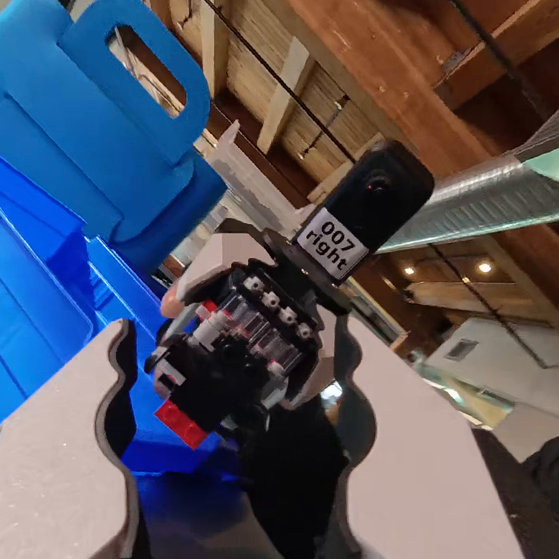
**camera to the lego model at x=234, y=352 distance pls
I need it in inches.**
Around 5.9 in

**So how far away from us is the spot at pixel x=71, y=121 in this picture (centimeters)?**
Around 59.9 cm

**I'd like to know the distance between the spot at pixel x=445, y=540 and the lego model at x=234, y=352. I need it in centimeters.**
Around 9.3 cm

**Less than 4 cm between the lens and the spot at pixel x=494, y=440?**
No

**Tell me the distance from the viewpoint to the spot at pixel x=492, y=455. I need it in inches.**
Around 3.3 in

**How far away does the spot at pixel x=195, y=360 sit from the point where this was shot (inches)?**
Around 5.7 in

